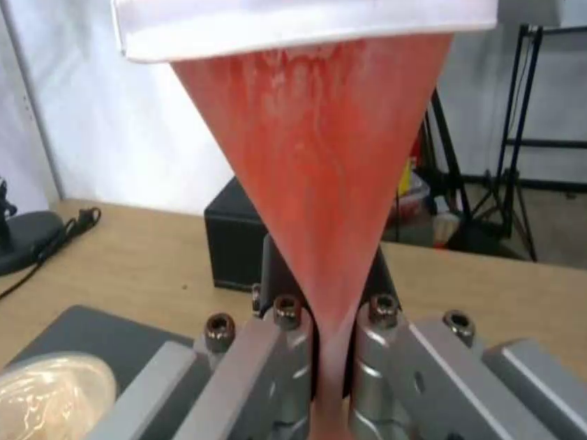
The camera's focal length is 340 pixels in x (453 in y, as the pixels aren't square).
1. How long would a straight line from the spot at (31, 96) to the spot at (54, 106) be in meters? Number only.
0.053
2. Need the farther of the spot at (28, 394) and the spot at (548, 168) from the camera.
spot at (548, 168)
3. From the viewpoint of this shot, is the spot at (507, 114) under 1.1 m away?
No.
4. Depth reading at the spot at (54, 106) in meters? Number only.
0.682
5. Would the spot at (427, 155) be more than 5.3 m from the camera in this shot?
No.
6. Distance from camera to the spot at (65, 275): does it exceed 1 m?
No.
